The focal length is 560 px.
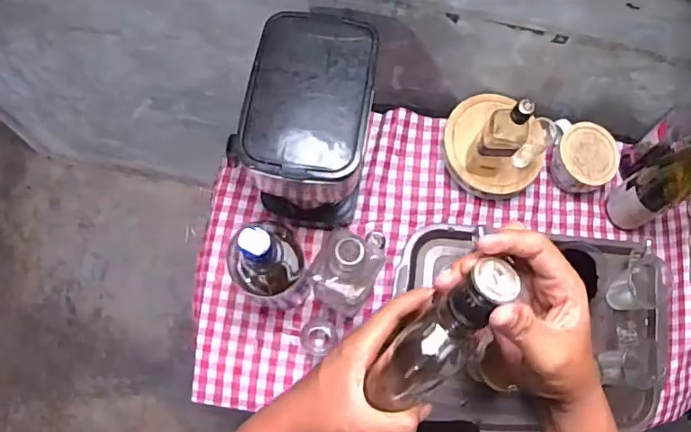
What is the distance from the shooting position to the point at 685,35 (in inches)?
22.36

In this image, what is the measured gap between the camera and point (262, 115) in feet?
1.894

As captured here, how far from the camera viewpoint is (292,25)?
598 mm

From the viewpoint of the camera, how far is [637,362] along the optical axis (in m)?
0.747

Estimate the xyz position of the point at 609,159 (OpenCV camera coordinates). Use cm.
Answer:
(39.5, -8.0, 76.3)

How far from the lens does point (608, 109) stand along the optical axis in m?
0.795

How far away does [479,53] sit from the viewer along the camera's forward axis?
2.377 feet

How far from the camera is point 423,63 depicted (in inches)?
29.96

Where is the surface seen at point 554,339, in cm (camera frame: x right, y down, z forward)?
(12.6, 7.8, 31.7)

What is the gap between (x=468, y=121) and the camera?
0.802 meters

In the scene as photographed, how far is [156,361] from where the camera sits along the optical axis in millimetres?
1343
